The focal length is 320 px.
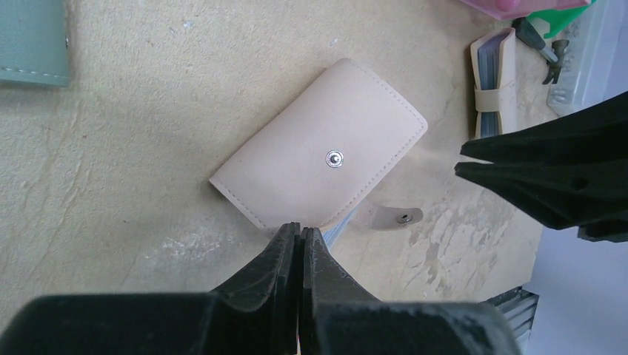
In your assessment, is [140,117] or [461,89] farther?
[461,89]

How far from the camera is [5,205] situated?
11.7 cm

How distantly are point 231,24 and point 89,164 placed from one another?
0.301 feet

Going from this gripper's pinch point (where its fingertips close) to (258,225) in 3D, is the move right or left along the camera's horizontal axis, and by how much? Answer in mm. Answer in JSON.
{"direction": "left", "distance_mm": 22}

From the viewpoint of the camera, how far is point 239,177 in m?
0.16

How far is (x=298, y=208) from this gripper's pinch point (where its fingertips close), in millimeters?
15

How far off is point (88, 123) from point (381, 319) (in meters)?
0.14

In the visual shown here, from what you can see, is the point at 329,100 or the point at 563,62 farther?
the point at 563,62

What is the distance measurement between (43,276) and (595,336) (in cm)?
79.7

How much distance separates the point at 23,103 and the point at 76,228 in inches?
2.03

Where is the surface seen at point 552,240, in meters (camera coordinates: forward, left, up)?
(0.620, -0.460, -0.121)

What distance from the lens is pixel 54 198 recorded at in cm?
12.6

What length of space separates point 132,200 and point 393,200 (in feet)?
0.65

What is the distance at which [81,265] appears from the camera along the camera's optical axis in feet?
0.44

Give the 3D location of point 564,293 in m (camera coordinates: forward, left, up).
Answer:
(0.609, -0.476, -0.222)

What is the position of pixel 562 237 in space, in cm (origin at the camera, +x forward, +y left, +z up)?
(61.1, -47.2, -11.2)

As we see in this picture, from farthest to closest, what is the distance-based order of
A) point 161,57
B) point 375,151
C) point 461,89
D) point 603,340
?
point 603,340
point 461,89
point 375,151
point 161,57

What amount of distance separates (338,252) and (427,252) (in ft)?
0.43

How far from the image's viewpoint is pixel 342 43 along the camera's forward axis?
0.680 ft

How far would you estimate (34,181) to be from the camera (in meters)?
0.12

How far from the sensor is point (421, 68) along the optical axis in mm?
267

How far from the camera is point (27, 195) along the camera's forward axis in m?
0.12

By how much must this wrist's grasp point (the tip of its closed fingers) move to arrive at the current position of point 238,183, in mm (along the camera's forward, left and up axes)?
(11, 32, 22)

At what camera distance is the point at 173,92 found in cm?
14.7

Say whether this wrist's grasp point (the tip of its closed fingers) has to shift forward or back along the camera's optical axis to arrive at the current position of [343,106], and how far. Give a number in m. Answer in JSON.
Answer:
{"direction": "forward", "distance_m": 0.022}

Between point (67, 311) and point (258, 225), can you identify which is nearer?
point (67, 311)

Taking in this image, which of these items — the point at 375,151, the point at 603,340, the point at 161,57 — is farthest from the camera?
the point at 603,340
